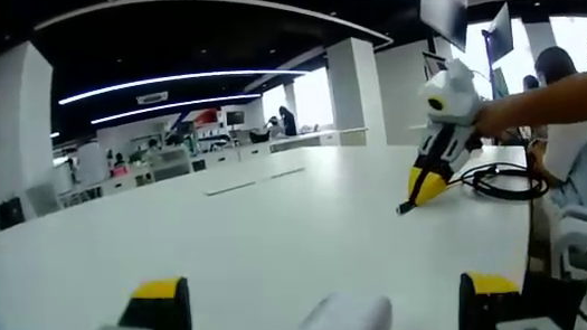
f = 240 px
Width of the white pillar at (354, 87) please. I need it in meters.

1.045 meters.

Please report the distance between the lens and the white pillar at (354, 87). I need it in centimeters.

442.9 centimeters.

